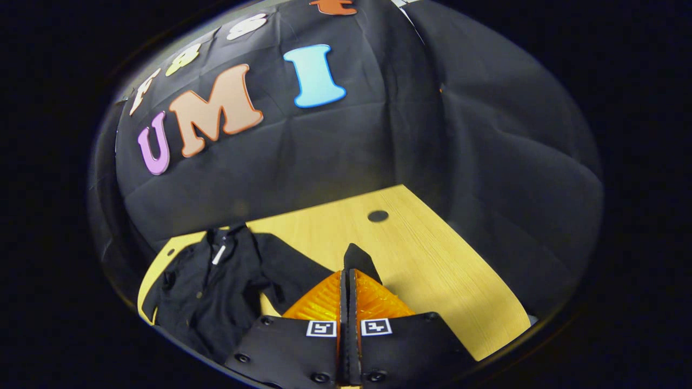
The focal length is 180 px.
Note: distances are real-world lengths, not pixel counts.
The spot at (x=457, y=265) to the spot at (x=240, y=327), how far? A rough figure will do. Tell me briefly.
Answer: 40 centimetres or so.
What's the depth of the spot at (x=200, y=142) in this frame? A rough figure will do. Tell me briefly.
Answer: It's 44 centimetres away.
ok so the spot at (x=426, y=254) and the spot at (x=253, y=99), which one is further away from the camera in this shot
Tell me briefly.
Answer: The spot at (x=253, y=99).
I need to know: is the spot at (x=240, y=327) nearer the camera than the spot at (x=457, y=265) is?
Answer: Yes.
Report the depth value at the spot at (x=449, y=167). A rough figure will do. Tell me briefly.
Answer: Approximately 64 centimetres.
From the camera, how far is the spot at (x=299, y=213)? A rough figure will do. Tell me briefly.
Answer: The camera is 53 centimetres from the spot at (x=299, y=213).
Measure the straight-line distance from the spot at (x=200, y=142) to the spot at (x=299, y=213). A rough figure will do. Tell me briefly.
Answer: 48 centimetres or so.
